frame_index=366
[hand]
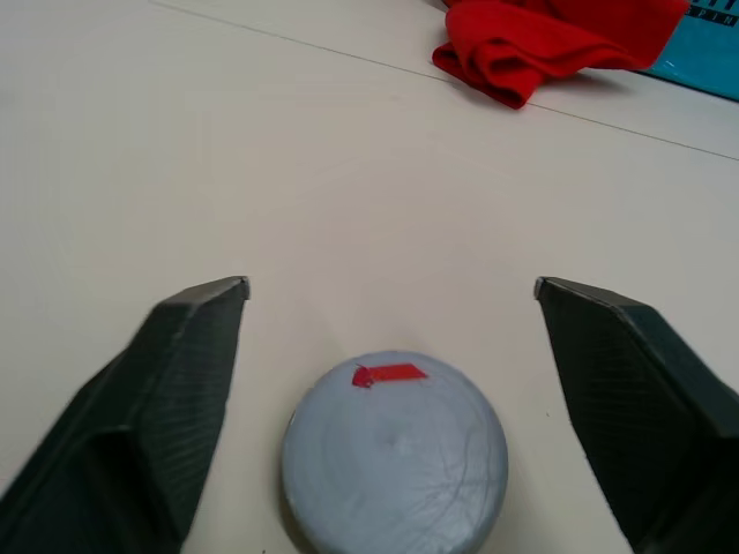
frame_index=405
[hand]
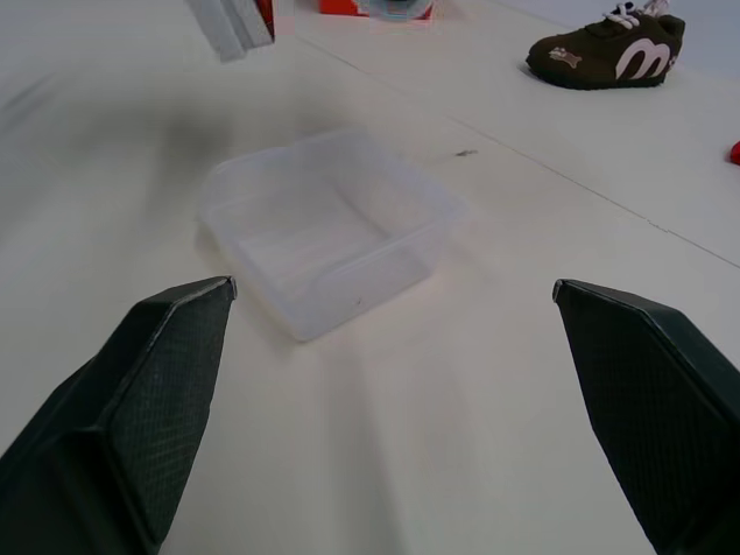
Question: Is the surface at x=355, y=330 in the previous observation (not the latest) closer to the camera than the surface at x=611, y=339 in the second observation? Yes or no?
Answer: No.

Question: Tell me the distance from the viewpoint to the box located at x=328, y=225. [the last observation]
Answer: About 0.292m.

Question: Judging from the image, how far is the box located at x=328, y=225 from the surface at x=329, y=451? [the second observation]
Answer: About 0.150m.

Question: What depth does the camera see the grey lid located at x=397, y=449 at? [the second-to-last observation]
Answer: About 0.089m.

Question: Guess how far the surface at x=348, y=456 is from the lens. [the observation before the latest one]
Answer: About 0.088m.

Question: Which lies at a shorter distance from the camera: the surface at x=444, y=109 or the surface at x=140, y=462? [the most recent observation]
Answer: The surface at x=140, y=462.

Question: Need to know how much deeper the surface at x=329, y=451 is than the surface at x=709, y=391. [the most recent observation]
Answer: About 0.124m.

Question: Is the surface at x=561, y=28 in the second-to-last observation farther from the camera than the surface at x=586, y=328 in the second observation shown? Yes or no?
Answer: Yes.

